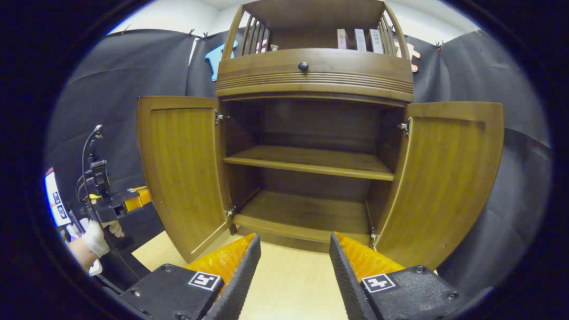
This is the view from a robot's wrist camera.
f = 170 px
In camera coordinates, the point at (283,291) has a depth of 34.9 cm.
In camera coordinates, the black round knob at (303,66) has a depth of 36.6 cm.
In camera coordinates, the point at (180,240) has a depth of 36.3 cm.
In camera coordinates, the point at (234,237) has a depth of 61.0 cm.
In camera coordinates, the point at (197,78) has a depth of 94.8 cm.
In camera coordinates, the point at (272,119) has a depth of 82.2 cm.
